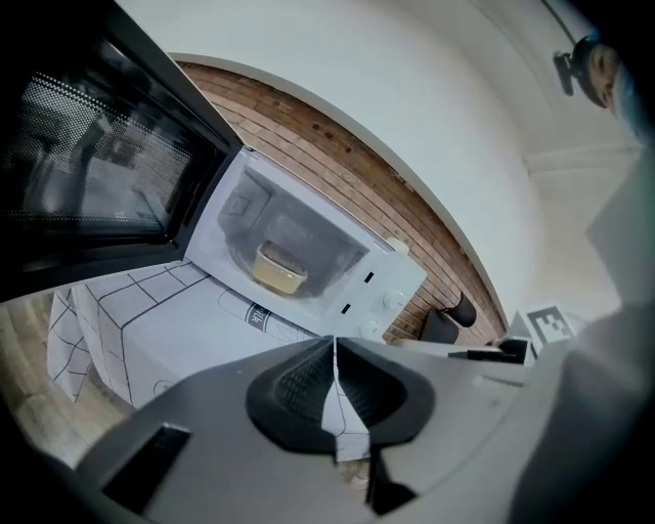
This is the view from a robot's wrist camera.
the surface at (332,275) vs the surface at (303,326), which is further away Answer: The surface at (332,275) lies farther out.
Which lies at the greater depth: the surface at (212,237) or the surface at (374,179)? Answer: I think the surface at (374,179).
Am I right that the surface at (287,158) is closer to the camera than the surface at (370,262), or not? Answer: No
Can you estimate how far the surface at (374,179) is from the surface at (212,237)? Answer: Around 73 cm.
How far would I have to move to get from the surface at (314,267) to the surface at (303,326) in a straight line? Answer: ~27 cm
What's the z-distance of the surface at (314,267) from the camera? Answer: Maybe 55 cm.
